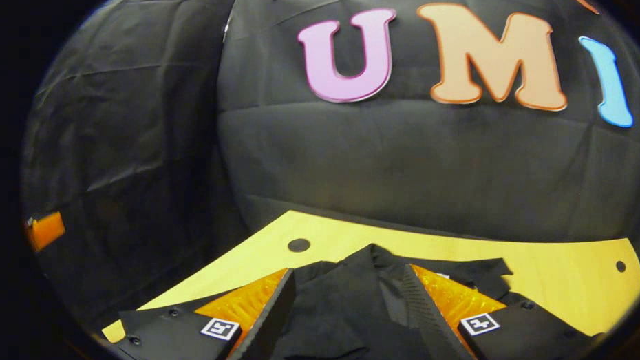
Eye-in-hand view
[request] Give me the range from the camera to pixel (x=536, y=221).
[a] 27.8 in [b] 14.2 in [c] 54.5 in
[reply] [b] 14.2 in
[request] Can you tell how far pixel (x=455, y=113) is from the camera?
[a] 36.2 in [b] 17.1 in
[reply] [b] 17.1 in
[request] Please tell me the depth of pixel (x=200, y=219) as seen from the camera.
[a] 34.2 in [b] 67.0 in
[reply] [a] 34.2 in
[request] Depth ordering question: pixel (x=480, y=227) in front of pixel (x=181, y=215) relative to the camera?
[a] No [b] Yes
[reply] [b] Yes
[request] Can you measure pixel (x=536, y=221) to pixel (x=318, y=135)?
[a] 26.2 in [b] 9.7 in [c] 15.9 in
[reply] [a] 26.2 in
